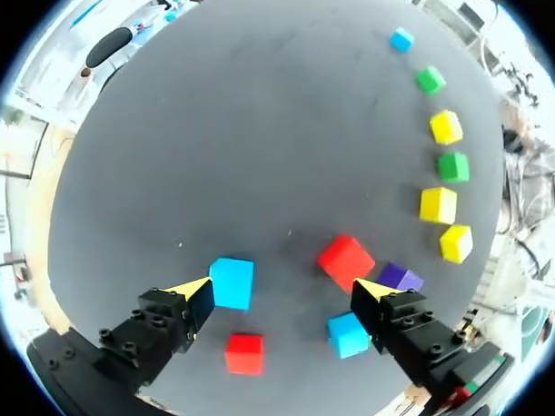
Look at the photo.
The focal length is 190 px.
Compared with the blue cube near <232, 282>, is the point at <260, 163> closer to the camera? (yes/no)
no
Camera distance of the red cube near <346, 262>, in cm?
I'd estimate 13 centimetres.
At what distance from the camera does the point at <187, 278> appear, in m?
The point at <187, 278> sits about 0.15 metres away.
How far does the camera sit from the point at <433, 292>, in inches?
It's roughly 6 inches from the lens.
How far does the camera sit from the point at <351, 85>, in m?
Close to 0.16 metres.
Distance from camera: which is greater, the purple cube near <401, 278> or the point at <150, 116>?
The point at <150, 116> is farther.
